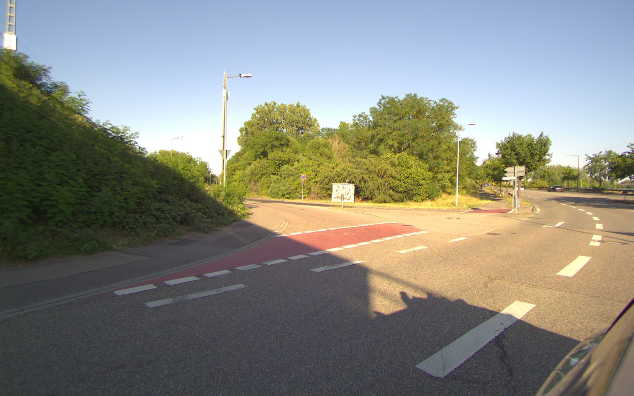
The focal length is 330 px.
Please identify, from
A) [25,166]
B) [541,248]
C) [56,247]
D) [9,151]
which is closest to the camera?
[56,247]

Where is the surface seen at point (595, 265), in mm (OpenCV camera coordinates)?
(6121, 1477, 7097)

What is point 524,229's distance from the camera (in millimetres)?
13799

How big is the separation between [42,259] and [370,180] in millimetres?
32616

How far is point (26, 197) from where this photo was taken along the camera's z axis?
7295mm

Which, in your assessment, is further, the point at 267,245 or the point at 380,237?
the point at 380,237

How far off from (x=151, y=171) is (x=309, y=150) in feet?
112

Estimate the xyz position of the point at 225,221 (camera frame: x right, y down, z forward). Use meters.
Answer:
(-3.38, 1.02, 12.70)

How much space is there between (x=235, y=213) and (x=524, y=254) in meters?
11.1

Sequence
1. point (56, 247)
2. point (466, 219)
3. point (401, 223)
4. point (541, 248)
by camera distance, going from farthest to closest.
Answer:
point (466, 219) > point (401, 223) > point (541, 248) > point (56, 247)

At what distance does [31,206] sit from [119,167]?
8.52 feet

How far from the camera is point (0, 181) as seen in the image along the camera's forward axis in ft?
21.2

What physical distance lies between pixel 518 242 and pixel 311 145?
125ft

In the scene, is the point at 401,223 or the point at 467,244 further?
the point at 401,223

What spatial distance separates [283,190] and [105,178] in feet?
105

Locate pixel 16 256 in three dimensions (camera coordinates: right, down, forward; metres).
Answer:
(-5.49, 1.12, 6.07)

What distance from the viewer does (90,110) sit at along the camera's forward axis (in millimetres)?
13864

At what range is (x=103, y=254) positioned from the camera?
279 inches

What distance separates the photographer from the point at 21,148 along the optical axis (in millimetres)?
7534

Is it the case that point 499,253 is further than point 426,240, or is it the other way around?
point 426,240

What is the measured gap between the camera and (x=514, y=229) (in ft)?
45.0

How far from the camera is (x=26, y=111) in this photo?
31.2 ft

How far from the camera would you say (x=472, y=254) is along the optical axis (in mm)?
8166
